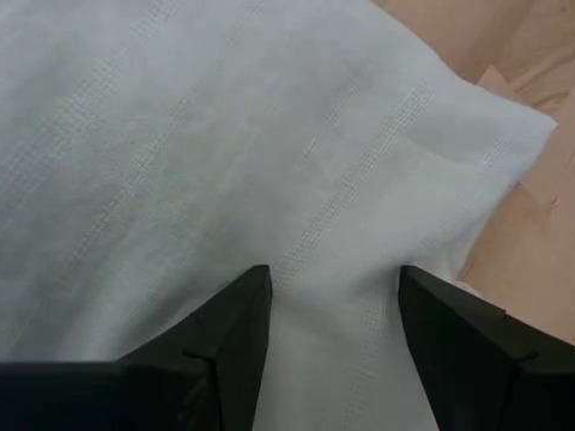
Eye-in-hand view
Q1. Depth of the surface at 104,53 from the viewer? Answer in cm.
A1. The depth is 9.7 cm.

Q2. What's the camera depth reading for the surface at 53,64? Answer in cm.
A2. Its depth is about 9.3 cm.

Q3. distance from camera to the surface at 73,111? Answer in cm.
A3. 9.4 cm from the camera.

Q4. The surface at 409,218 closer than 19 cm to the lens? Write 1 for yes and 0 for no.
A4. 1

Q5. Estimate how far from the lens the surface at 459,99 is. Answer in cm.
A5. Estimated at 11.5 cm.

Q6. Report the point-to-point distance between the surface at 459,99 and the surface at 365,352. Answer in cm.
A6. Around 8.0 cm, point to point.

Q7. What's the camera's distance to the surface at 346,405? Answer in cm.
A7. I'd estimate 11.0 cm.

Q8. distance from camera to the surface at 365,352? Answer in cm.
A8. That's 10.9 cm.

